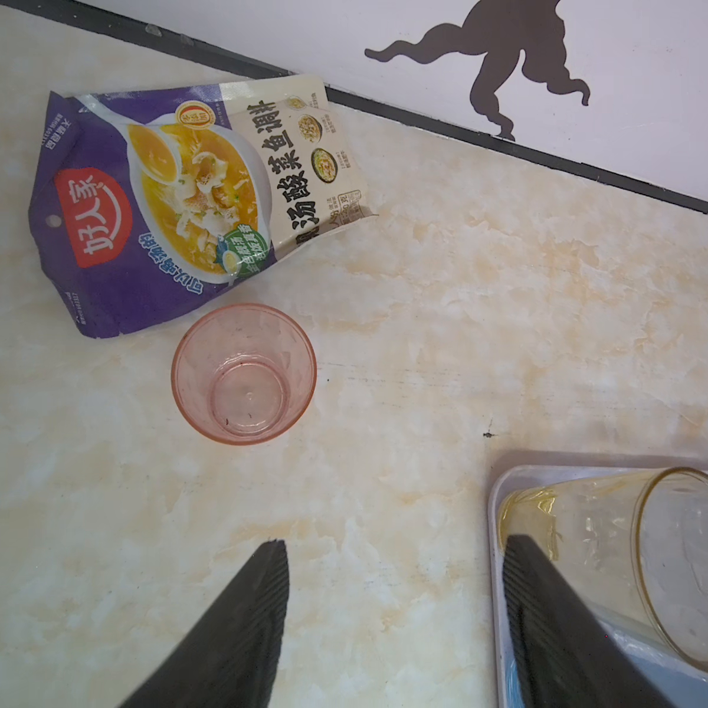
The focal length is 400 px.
Input: Tell me if the purple soup-mix packet at x=188, y=183 is wider than 60 cm. (yes/no)
Output: No
Input: The purple soup-mix packet at x=188, y=183 — depth, in centimeters?
Output: 30.2
